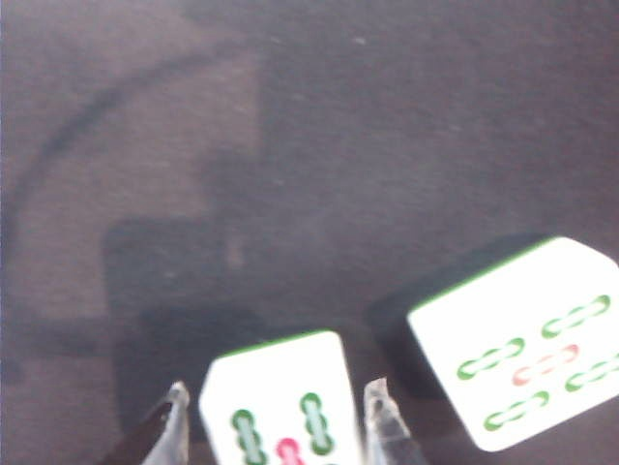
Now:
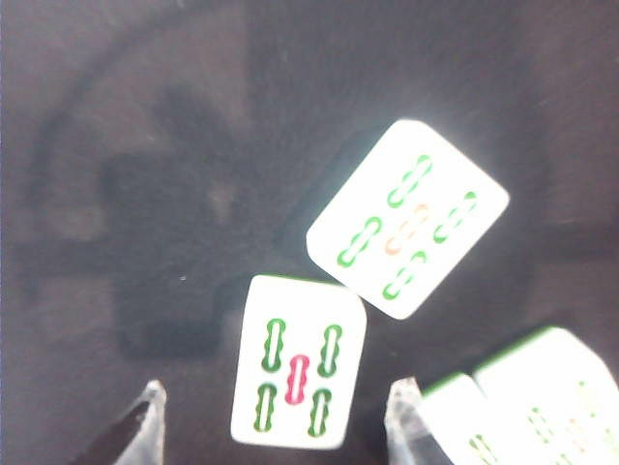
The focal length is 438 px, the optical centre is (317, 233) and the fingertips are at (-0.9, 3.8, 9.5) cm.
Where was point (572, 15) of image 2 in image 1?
out of view
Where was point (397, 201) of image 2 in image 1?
[551, 332]
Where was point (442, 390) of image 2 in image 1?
out of view
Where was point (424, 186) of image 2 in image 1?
[587, 327]
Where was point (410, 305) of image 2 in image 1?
[503, 442]
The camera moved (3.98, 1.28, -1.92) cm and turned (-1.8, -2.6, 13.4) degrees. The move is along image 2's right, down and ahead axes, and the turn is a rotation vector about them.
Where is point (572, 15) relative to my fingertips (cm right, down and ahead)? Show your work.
Same point in image 1: out of view, so can't triangulate
Depth ≈ 12.8 cm
Right of the camera = (x - centre x) × depth / focal length = (572 - 317) × 12.8 / 438 = 7.5 cm
Down from the camera = (y - centre y) × depth / focal length = (15 - 233) × 12.8 / 438 = -6.4 cm
From the fingertips = (right, down, depth) - fingertips = (7.5, -6.4, 12.8) - (-0.9, 3.8, 9.5) = (8.4, -10.2, 3.3) cm
Is that point where the fingertips would close? no
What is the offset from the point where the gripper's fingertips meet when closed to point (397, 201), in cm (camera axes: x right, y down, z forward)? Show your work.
Same point in image 1: (551, 332)
Lens distortion: small
Without the rotation = (551, 332) rotated by (1.8, 2.6, -13.4) degrees = (591, 260)
Shift in x = 591 - 397 = 194 px
Pixels from centre = 591 - 317 = 274 px
Depth = (focal length × move right - pixels from centre × move ahead) / shift = (438 × 3.98 - 274 × (-1.92)) / 194 = (1743.24 - (-526.08)) / 194 = 2269.32 / 194 = 11.7 cm
Right of the camera = (x - centre x) × depth / focal length = (397 - 317) × 11.7 / 438 = 2.1 cm
Down from the camera = (y - centre y) × depth / focal length = (201 - 233) × 11.7 / 438 = -0.9 cm
From the fingertips = (right, down, depth) - fingertips = (2.1, -0.9, 11.7) - (-0.9, 3.8, 9.5) = (3.0, -4.7, 2.2) cm
Is that point where the fingertips would close? no
